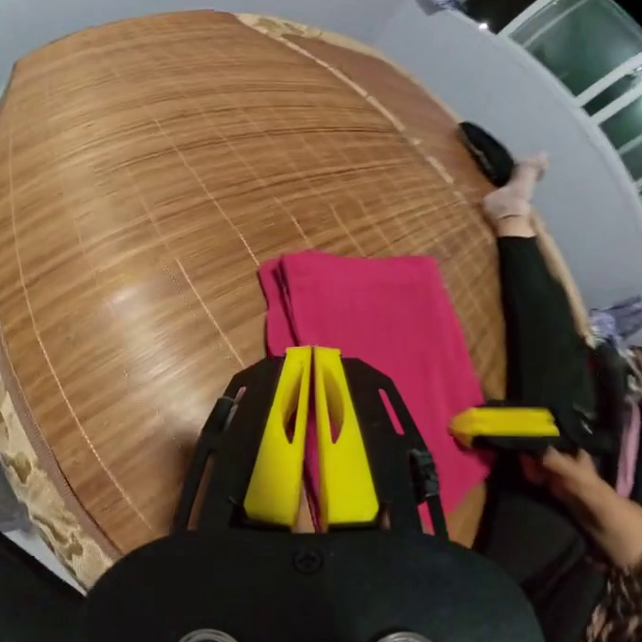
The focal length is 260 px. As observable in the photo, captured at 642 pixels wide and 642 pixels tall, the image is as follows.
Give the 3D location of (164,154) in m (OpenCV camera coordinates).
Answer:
(-0.206, -0.235, 0.284)

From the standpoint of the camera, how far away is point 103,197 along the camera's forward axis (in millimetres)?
228

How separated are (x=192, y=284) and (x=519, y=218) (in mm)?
800

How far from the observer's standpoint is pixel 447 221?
1.710 ft

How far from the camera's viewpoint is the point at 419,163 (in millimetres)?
573

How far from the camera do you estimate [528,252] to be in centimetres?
52.7

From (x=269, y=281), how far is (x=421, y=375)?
8.63 inches

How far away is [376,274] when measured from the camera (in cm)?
32.8

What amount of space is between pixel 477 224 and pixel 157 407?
0.76m

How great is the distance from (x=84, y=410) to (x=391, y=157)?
0.67m

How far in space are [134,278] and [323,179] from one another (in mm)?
311

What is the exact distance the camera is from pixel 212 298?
25.2 cm

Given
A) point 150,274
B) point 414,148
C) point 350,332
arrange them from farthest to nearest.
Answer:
1. point 414,148
2. point 350,332
3. point 150,274

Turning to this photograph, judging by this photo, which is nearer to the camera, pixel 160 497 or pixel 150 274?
pixel 160 497

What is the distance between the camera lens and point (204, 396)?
0.21 metres

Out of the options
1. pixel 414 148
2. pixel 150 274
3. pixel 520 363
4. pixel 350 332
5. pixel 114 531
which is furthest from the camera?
pixel 414 148

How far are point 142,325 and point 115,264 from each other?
0.07m

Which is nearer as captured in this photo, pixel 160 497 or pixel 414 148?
pixel 160 497

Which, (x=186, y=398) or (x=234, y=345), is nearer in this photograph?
(x=186, y=398)

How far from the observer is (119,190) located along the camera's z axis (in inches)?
9.44

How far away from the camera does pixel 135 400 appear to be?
0.607ft

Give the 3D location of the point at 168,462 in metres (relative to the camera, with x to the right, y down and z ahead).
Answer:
(-0.130, 0.117, 0.179)

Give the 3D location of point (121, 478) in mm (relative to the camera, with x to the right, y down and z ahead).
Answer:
(-168, 127, 153)
